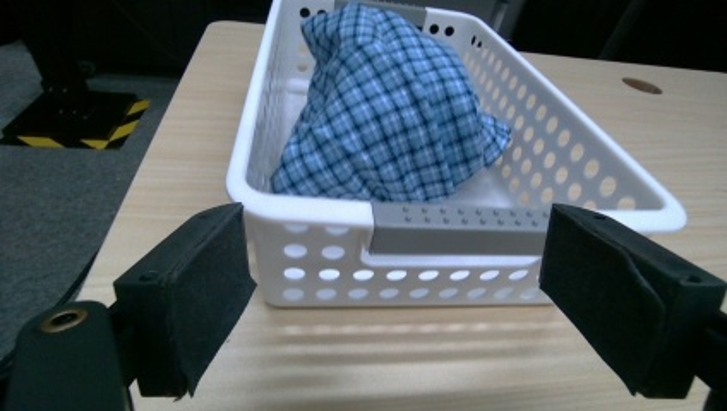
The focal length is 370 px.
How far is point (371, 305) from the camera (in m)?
0.174
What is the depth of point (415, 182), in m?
0.195
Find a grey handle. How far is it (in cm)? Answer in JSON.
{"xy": [431, 228], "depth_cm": 11.7}
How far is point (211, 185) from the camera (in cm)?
22.6
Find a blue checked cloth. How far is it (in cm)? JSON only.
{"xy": [395, 137], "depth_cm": 18.1}
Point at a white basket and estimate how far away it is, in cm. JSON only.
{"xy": [343, 252], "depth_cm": 14.1}
